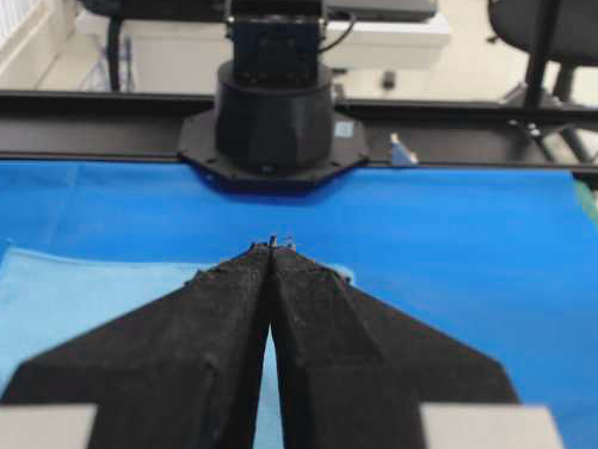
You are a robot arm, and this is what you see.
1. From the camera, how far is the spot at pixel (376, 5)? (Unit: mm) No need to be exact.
1470
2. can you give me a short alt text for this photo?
black gripper over a cloth on a blue surface
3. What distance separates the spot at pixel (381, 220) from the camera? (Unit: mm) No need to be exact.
708
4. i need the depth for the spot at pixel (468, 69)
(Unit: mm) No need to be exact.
2841
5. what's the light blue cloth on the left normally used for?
wiping or drying things
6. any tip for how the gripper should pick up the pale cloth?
pinch an edge or corner and lift gently
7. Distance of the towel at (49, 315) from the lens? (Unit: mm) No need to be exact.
122
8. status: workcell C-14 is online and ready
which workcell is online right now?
workcell C-14 is online.
